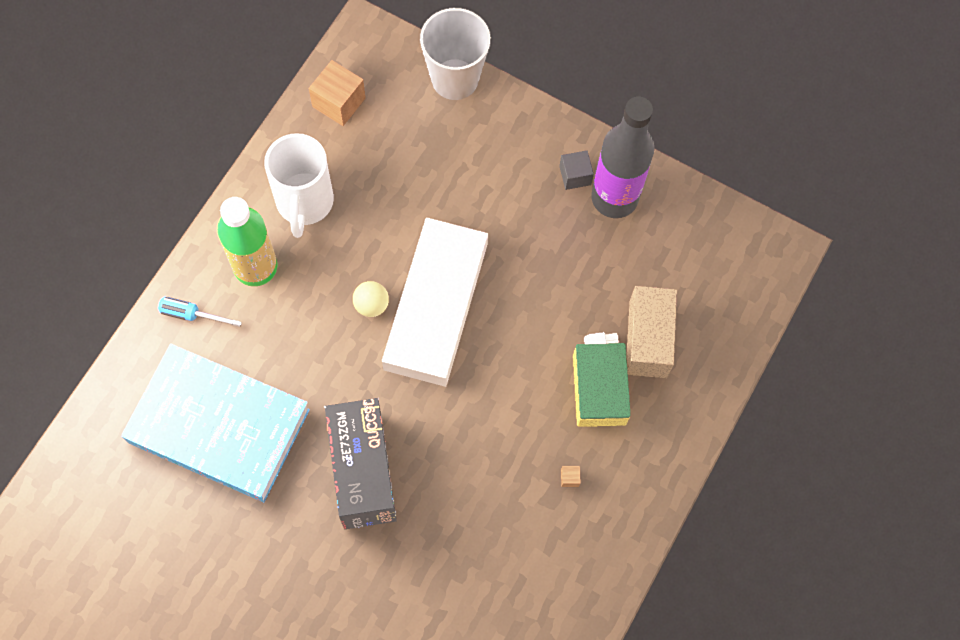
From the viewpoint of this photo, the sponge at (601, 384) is 1.6 meters away.
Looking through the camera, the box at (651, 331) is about 1.6 meters away.
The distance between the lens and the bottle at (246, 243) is 1.5 meters.
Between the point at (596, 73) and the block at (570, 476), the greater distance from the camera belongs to the point at (596, 73).
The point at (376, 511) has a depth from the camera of 1.5 meters.
